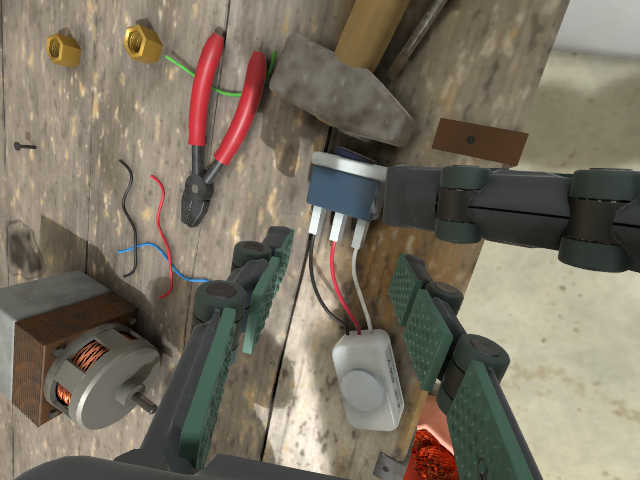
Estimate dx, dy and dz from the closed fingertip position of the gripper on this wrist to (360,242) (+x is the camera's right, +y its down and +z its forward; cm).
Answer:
(1.5, -1.7, 5.8)

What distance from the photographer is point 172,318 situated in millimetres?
334

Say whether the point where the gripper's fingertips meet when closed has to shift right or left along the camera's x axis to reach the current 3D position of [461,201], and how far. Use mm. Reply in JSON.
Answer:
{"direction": "right", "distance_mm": 36}

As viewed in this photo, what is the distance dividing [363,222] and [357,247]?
17 millimetres

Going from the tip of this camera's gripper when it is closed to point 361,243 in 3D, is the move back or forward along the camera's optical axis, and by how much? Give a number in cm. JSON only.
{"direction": "forward", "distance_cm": 6.0}

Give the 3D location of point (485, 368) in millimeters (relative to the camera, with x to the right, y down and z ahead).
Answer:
(49, 38, 103)

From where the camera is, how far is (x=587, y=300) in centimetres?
97.1

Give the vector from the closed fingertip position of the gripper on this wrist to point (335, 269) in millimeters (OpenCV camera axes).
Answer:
(0, 3, 86)

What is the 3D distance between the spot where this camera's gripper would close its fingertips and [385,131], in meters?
0.084

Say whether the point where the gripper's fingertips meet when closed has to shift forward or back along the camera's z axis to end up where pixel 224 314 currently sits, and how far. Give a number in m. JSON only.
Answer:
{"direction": "back", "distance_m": 0.068}

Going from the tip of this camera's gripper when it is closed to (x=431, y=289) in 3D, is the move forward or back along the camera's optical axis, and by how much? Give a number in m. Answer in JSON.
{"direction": "back", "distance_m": 0.021}

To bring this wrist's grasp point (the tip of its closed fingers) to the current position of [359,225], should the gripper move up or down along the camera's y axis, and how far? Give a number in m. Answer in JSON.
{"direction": "up", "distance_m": 0.028}

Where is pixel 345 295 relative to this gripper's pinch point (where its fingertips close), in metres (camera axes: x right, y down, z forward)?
(0.008, 0.022, 0.086)

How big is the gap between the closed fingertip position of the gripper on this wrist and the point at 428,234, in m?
0.083

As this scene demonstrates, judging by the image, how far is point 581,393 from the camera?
1014mm

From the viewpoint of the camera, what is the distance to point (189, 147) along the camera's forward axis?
0.958 feet

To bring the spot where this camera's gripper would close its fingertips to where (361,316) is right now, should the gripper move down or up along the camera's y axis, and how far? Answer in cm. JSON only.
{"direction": "down", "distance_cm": 3.6}

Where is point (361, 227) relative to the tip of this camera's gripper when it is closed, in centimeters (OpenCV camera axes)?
(1.6, -2.7, 5.6)
